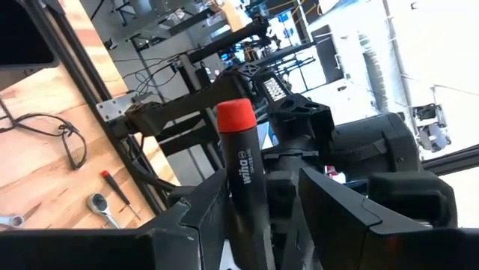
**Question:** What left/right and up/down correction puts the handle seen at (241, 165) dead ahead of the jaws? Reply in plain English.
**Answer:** Jog 1.0 centimetres to the left and 1.2 centimetres up.

